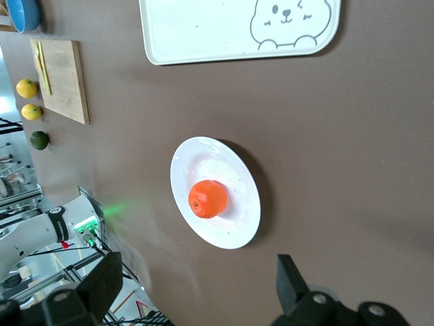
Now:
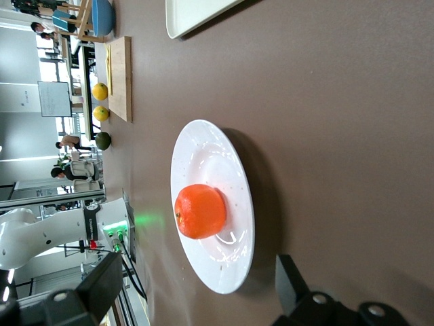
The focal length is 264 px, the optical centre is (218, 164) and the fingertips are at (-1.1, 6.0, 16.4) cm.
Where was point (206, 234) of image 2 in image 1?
[217, 213]
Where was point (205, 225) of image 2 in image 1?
[218, 208]
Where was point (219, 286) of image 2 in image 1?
[230, 245]
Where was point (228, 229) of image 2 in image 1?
[228, 207]
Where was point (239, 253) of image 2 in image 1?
[244, 221]
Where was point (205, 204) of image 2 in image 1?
[214, 193]
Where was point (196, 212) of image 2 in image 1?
[211, 200]
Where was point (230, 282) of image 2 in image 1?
[239, 240]
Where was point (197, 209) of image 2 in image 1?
[211, 198]
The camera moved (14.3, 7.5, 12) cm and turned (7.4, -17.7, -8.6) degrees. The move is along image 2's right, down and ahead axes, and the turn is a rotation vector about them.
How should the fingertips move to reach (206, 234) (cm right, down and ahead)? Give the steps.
In image 1: (217, 213)
Lens distortion: small
Corrected for the turn = (217, 213) rotated by (-7.4, 17.7, 8.6) degrees = (292, 258)
Parallax in x = 292 - 206 = 86 px
Pixels from centre = 292 - 218 = 74 px
Depth = (focal length * move right - pixels from centre * move ahead) / parallax = (264 * 14.3 - 74 * 12) / 86 = (3775.2 - 888) / 86 = 2887.2 / 86 = 33.6 cm
Right of the camera = (x - centre x) * depth / focal length = (206 - 218) * 33.6 / 264 = -1.5 cm
Down from the camera = (y - centre y) * depth / focal length = (234 - 164) * 33.6 / 264 = 8.9 cm
Offset = (right, down, depth) - fingertips = (-1.5, 8.9, 33.6) - (-1.1, 6.0, 16.4) = (-0.4, 2.9, 17.2) cm
Between the fingers? no
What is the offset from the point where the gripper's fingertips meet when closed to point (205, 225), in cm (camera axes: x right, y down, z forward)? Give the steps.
In image 1: (218, 208)
Lens distortion: small
Corrected for the turn = (218, 208) rotated by (-7.4, 17.7, 8.6) degrees = (293, 253)
Parallax in x = 293 - 205 = 88 px
Pixels from centre = 293 - 218 = 75 px
Depth = (focal length * move right - pixels from centre * move ahead) / parallax = (264 * 14.3 - 75 * 12) / 88 = (3775.2 - 900) / 88 = 2875.2 / 88 = 32.7 cm
Right of the camera = (x - centre x) * depth / focal length = (205 - 218) * 32.7 / 264 = -1.6 cm
Down from the camera = (y - centre y) * depth / focal length = (225 - 164) * 32.7 / 264 = 7.6 cm
Offset = (right, down, depth) - fingertips = (-1.6, 7.6, 32.7) - (-1.1, 6.0, 16.4) = (-0.5, 1.6, 16.3) cm
Between the fingers? no
